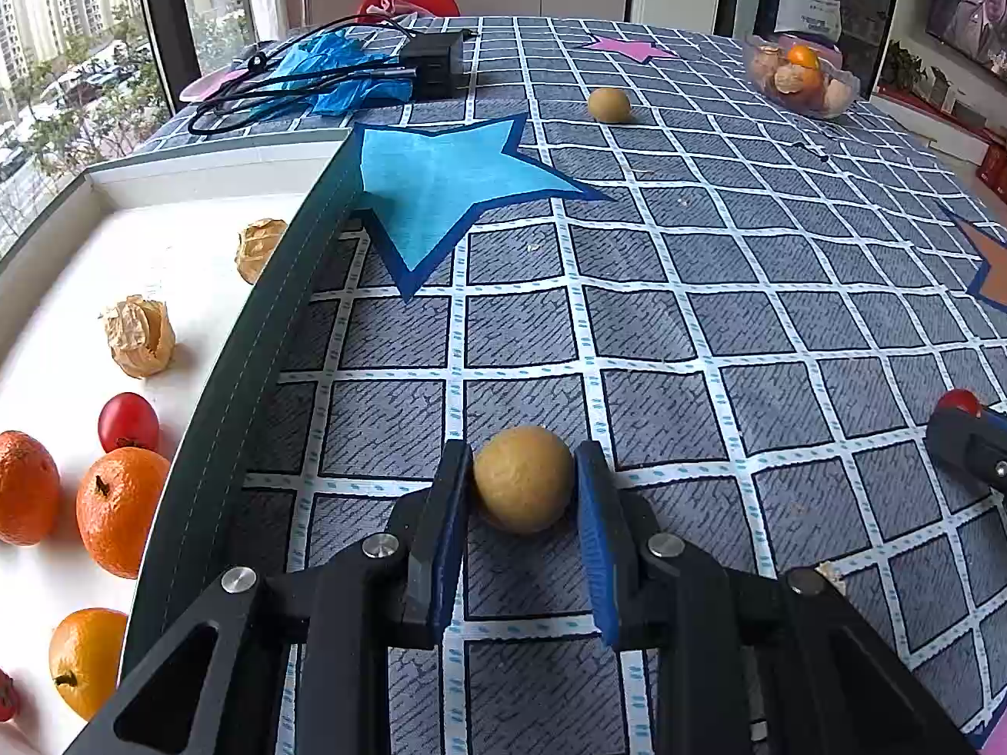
Q: The tan round fruit at (525, 467): how wide (centimeters)? Reply in plain English.
A: It's about 2.4 cm across.
Q: Tell me which of the black power adapter and the tan round fruit at (525, 467) is more distant from the lens. Reply in plain English.
A: Probably the black power adapter.
